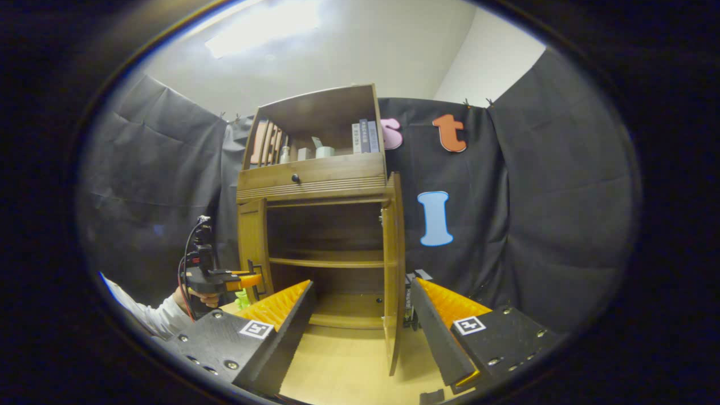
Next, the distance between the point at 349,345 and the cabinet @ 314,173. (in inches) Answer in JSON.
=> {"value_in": 27.3}
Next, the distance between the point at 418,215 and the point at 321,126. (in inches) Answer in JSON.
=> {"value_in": 31.3}
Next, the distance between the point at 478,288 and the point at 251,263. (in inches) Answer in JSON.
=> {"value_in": 41.6}
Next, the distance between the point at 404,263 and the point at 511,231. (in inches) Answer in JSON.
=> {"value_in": 36.3}
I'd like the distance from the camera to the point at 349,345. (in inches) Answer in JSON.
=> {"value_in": 17.9}
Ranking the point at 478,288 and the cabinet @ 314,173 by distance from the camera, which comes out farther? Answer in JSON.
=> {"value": "point at 478,288"}
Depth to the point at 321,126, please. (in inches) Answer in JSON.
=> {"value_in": 39.0}
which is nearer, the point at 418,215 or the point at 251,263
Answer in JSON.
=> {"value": "point at 251,263"}
